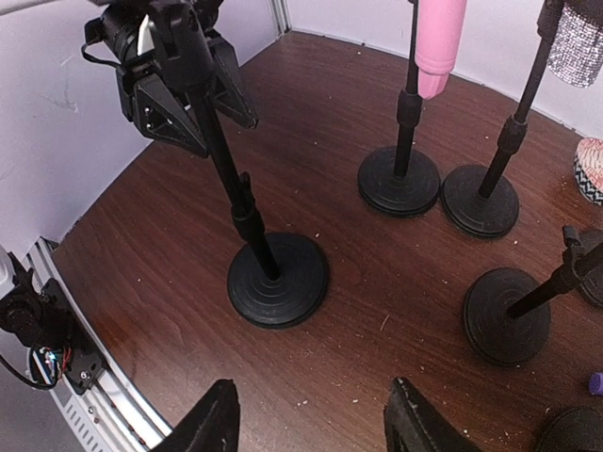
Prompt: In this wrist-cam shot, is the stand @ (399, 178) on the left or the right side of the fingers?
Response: Right!

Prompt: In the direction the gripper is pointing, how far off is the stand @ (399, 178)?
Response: 312 millimetres from the fingertips.

